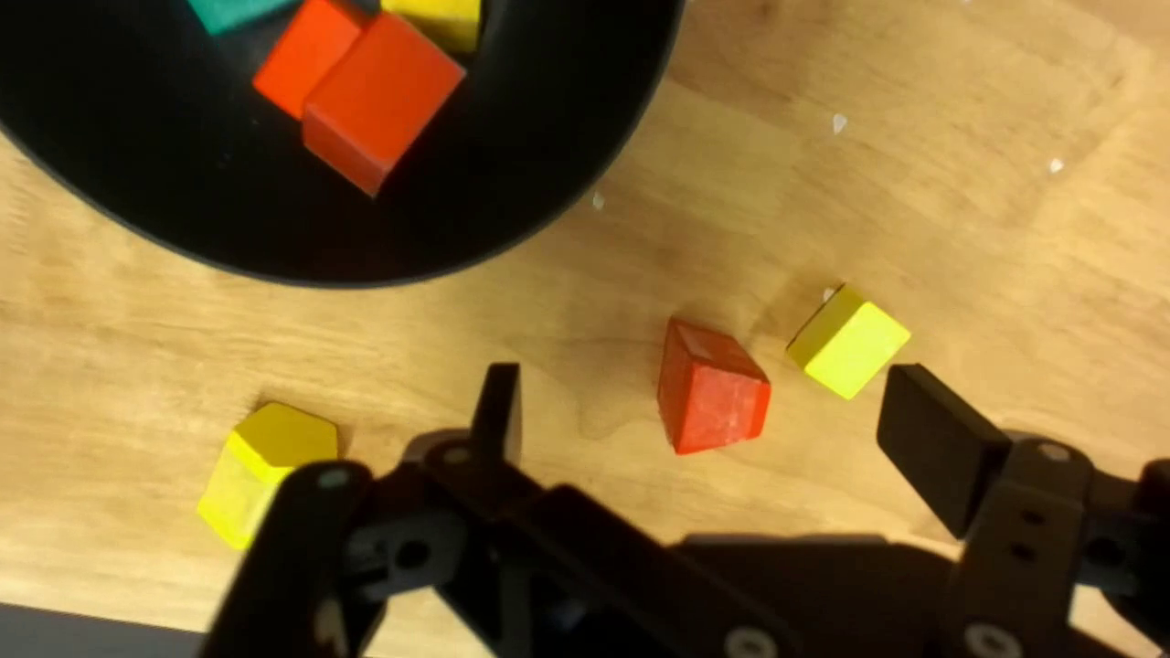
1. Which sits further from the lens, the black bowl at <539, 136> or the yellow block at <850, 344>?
The yellow block
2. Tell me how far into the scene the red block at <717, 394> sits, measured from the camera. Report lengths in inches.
About 10 inches
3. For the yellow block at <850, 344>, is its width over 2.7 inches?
No
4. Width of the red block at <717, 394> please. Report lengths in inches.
About 2 inches
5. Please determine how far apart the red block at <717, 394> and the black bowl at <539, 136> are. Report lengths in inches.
About 4 inches
